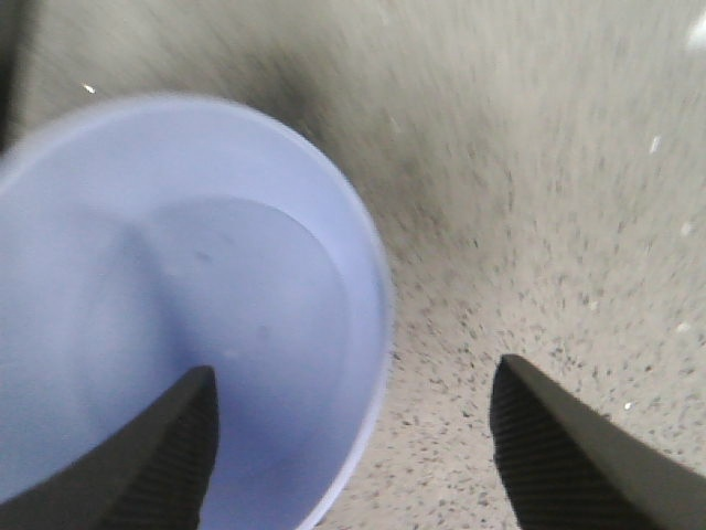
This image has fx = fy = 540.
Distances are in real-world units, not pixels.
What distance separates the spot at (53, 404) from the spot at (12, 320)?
3.4 cm
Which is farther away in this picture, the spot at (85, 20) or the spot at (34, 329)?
the spot at (85, 20)
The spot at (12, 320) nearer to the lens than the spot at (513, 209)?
yes
